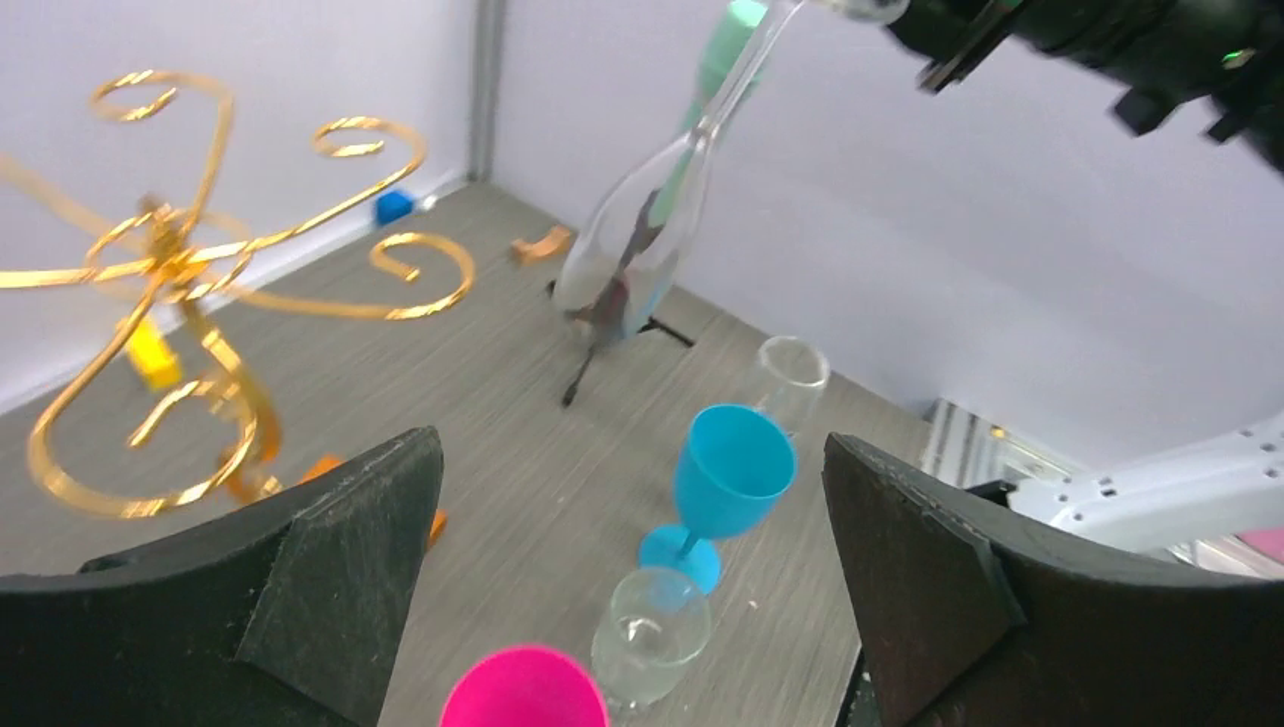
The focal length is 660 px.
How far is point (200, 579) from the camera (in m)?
0.07
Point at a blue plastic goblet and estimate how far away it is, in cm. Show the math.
Position in the image: (738, 462)
Edges: (675, 478), (764, 516)
Size in the image = √((764 - 675)² + (516 - 478)²) = 97 px
Real size ≈ 6.9 cm
Depth = focal length · real size / size in the image = 660 · 6.9 / 97 = 46.9 cm
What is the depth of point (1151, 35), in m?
0.27
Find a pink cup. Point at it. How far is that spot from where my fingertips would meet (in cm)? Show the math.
Where the fingertips would meet: at (627, 445), depth ≈ 14.9 cm
Pink cup: at (523, 688), depth ≈ 36.2 cm
Forward = object depth - fingertip depth = 36.2 - 14.9 = 21.3 cm
Right of the fingertips ≈ -6.3 cm
Down from the fingertips ≈ 16.1 cm
Distance = √(forward² + right² + down²) = √(21.3² + (-6.3)² + 16.1²) = 27.4 cm
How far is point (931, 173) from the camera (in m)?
0.69
